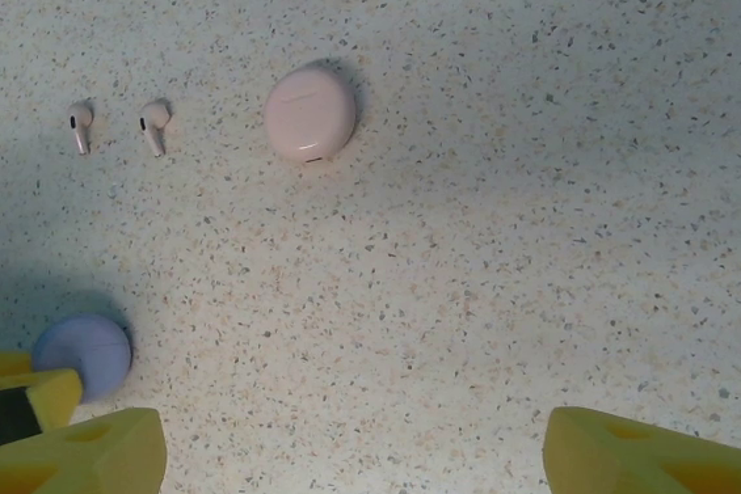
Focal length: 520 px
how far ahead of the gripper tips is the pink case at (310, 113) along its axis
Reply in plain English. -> Only counting the approach direction, the pink case at (310, 113) is forward of the fingertip plane by 19.0 cm.
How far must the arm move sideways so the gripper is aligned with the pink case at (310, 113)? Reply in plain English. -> The lateral offset of the pink case at (310, 113) from the gripper fingertips is 2.0 cm left.
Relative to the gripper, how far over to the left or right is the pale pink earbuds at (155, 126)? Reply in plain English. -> To be in line with the pale pink earbuds at (155, 126), the fingertips should slide 11.6 cm left.
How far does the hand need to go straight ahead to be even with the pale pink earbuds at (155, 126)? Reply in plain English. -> The gripper's remaining advance to be level with the pale pink earbuds at (155, 126) is 23.5 cm.
